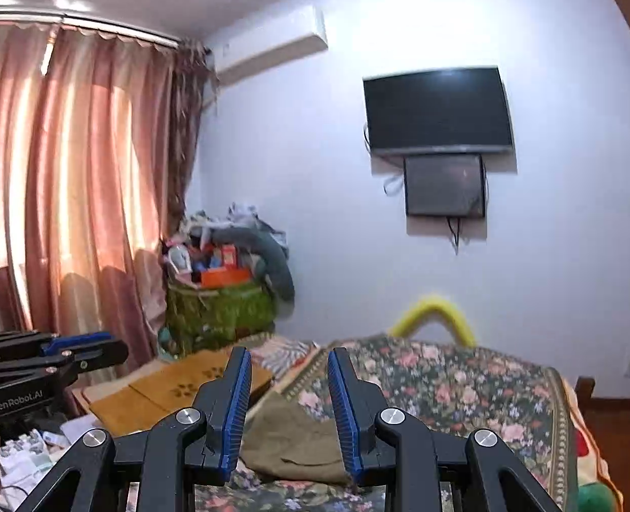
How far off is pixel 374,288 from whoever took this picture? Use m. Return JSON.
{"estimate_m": 1.68}
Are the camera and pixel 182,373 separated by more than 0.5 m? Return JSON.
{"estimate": true}
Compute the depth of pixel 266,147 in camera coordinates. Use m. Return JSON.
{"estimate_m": 1.91}
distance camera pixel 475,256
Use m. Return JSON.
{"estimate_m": 1.39}
